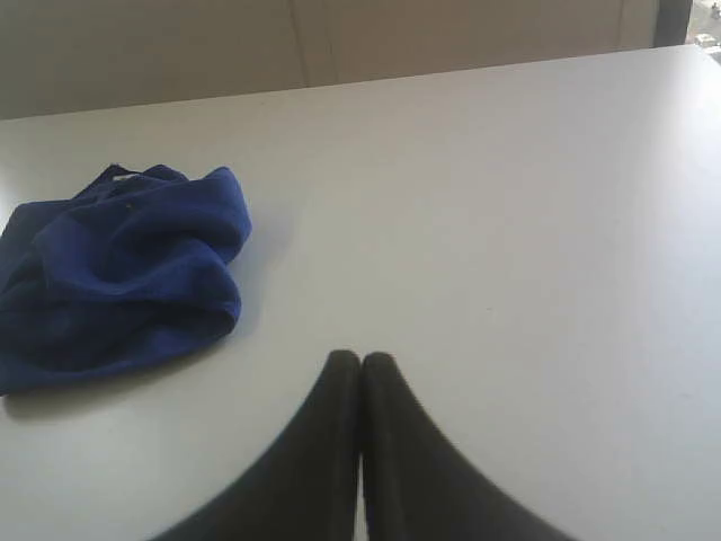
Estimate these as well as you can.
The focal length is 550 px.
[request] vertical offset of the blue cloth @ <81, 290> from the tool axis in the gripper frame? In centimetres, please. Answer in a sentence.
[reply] The TCP, moving up or down in the gripper's own frame to center on the blue cloth @ <81, 290>, needs to go 6.9 centimetres down.
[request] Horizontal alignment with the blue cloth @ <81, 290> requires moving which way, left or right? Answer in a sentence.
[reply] The side of the gripper that the blue cloth @ <81, 290> is on is the left.
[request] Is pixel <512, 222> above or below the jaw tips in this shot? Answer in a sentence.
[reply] Pixel <512, 222> appears above the jaw tips in the shot.
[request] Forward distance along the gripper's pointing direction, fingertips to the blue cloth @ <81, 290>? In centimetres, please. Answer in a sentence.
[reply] Moving straight along its axis, the tool tip reaches the level of the blue cloth @ <81, 290> after 20.9 centimetres.
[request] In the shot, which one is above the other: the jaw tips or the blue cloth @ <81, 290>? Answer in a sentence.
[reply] In the shot, the blue cloth @ <81, 290> is above the jaw tips.
